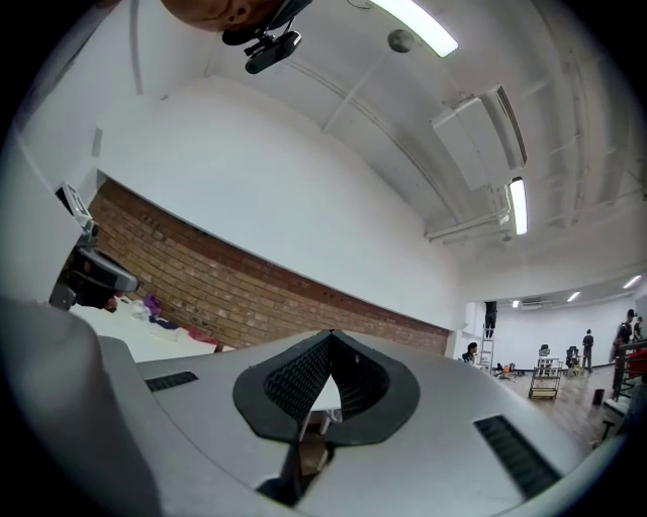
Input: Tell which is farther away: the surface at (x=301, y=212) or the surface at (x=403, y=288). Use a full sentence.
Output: When the surface at (x=301, y=212) and the surface at (x=403, y=288) are compared by camera distance, the farther is the surface at (x=403, y=288).
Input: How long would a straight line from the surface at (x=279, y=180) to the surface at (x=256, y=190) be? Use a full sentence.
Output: The distance of the surface at (x=279, y=180) from the surface at (x=256, y=190) is about 21.9 cm.
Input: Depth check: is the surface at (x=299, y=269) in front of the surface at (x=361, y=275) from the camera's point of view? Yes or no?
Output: yes
